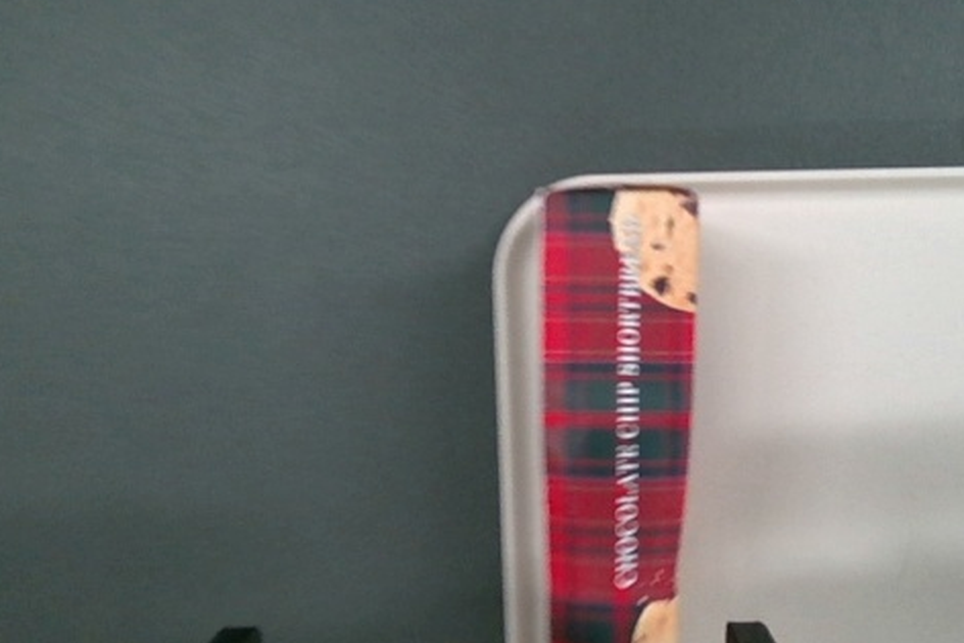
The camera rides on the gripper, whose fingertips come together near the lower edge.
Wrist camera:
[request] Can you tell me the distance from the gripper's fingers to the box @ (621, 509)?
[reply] 5.1 centimeters, roughly.
